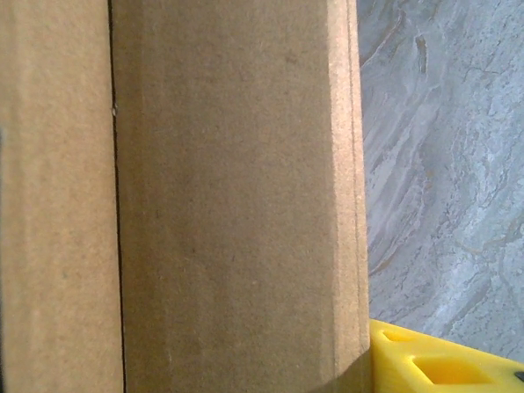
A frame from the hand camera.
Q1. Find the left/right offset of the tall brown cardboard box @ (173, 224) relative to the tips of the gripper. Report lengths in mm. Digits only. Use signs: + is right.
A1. -15

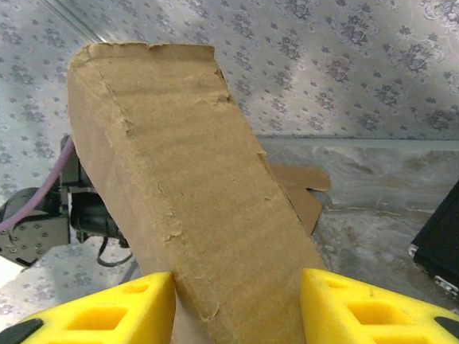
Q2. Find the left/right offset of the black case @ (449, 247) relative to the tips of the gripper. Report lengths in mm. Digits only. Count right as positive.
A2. +247

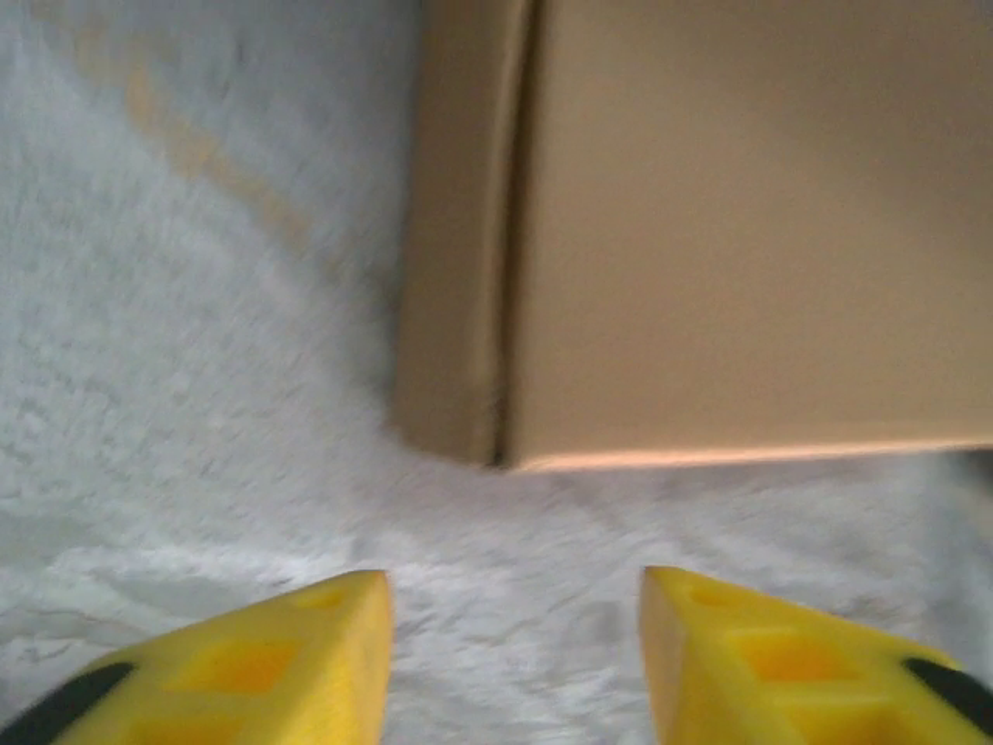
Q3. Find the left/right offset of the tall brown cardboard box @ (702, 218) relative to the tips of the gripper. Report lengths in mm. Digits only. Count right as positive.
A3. +47

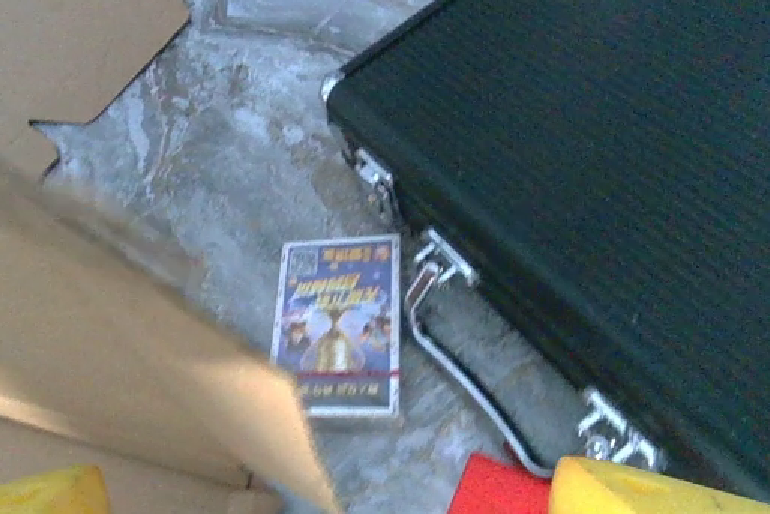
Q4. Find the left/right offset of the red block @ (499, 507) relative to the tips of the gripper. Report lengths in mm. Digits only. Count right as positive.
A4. +62

